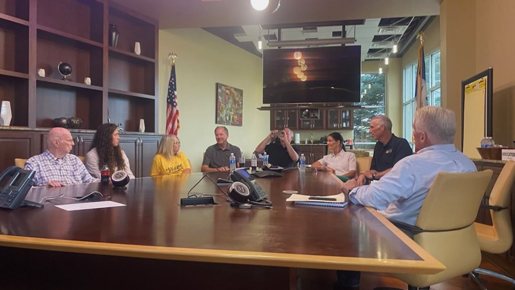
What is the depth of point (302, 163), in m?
3.508
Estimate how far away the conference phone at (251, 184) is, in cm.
160.6
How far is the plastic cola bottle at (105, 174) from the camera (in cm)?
235.4
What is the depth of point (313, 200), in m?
1.545
